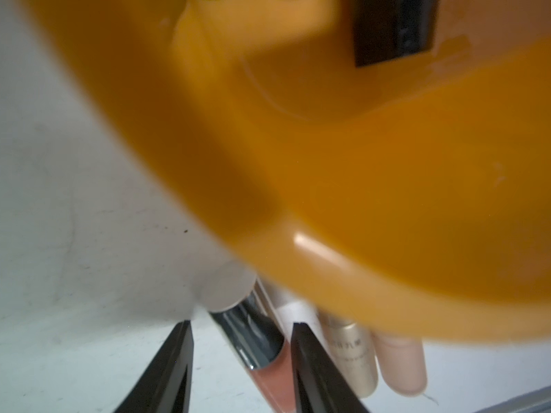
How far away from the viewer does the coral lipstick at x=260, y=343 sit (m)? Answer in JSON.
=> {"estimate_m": 0.082}
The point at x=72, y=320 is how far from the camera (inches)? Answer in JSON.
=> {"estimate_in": 3.5}
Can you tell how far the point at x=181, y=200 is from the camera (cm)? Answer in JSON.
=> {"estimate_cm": 8.0}
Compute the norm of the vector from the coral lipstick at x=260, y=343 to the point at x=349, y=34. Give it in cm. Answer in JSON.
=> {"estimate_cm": 9.4}
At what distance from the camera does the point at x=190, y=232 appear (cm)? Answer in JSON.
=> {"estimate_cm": 8.6}
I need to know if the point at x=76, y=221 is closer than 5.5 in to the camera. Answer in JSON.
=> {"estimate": true}
